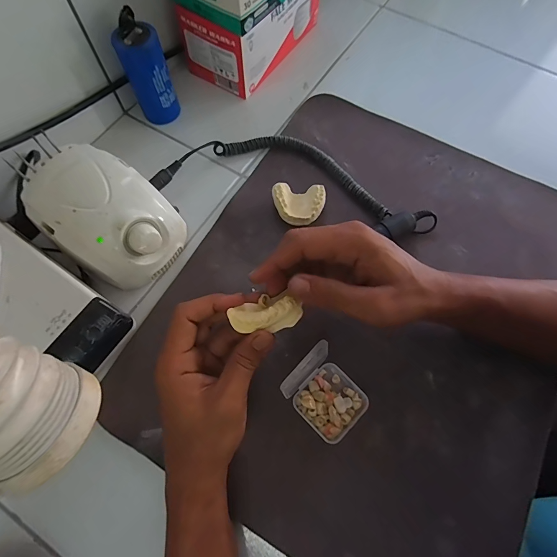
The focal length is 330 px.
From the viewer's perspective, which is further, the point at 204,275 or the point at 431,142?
the point at 431,142

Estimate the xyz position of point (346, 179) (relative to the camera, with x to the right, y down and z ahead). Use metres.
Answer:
(0.083, -0.120, 0.400)

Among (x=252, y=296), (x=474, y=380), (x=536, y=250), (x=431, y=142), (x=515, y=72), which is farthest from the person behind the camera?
(x=515, y=72)

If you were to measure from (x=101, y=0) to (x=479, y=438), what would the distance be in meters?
0.623

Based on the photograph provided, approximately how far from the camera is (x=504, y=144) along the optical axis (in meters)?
0.675

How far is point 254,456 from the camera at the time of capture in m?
0.305

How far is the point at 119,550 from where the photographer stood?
29.6 centimetres

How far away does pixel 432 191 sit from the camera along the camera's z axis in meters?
0.408

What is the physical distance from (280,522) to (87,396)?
0.211 meters

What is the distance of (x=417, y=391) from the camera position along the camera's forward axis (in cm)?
32.7

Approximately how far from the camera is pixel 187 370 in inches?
10.14

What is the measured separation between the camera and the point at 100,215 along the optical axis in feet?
1.011

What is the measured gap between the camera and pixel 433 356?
337mm

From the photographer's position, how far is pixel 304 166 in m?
0.418

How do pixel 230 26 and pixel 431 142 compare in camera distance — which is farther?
pixel 431 142

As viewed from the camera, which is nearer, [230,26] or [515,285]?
[515,285]

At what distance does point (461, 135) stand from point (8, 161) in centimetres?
80.7

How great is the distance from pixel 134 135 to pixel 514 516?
586 millimetres

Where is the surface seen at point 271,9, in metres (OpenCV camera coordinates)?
(-0.008, -0.325, 0.400)

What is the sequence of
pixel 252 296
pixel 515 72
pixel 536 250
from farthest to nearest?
pixel 515 72, pixel 536 250, pixel 252 296

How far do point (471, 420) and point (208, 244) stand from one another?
0.324 metres

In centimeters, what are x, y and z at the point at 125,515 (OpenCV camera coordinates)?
(-14.5, 22.5, 31.4)

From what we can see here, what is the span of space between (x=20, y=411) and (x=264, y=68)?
479mm
